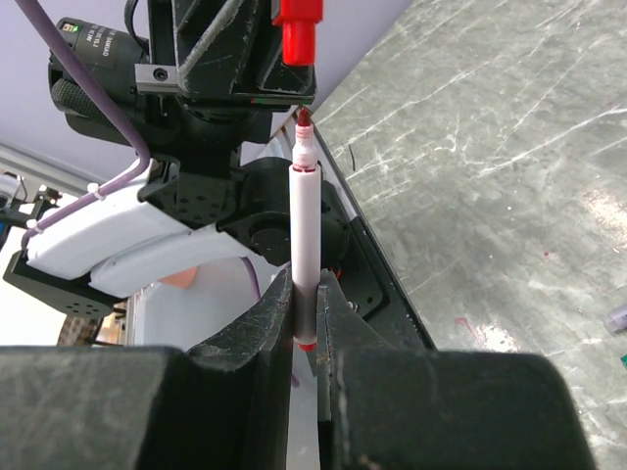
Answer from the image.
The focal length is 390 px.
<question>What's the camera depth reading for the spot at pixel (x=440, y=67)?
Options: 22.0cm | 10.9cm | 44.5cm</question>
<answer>44.5cm</answer>
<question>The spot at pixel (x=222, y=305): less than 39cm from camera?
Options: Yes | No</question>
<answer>No</answer>
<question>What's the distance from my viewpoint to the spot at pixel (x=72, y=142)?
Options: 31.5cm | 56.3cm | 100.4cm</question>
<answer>56.3cm</answer>
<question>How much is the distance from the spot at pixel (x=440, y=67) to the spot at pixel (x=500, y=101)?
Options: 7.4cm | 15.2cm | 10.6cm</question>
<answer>10.6cm</answer>
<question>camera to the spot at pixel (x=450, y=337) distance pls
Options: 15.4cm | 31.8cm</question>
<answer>31.8cm</answer>
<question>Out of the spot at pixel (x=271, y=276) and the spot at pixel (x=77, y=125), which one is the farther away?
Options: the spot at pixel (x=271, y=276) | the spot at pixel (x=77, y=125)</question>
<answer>the spot at pixel (x=271, y=276)</answer>
